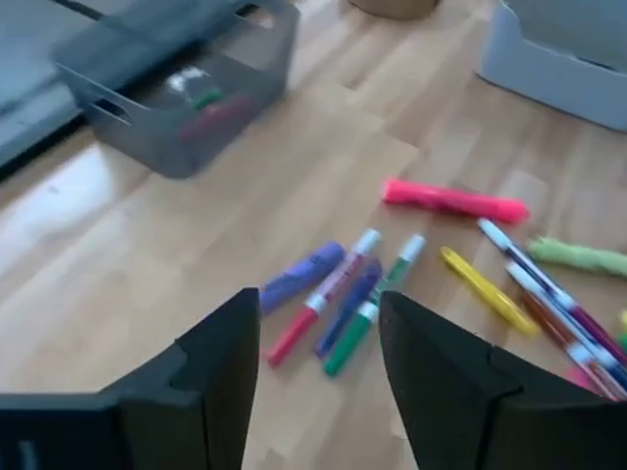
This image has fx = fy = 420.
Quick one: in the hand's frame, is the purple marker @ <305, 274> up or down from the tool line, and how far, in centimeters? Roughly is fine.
down: 7 centimeters
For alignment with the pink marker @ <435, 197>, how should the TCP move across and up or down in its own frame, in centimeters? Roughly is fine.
right: 11 centimeters and down: 3 centimeters
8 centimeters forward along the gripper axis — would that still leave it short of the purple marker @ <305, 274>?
yes
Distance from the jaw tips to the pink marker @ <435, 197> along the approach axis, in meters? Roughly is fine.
0.25 meters
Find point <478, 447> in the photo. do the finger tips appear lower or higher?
higher
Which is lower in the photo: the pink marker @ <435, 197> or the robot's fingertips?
the robot's fingertips
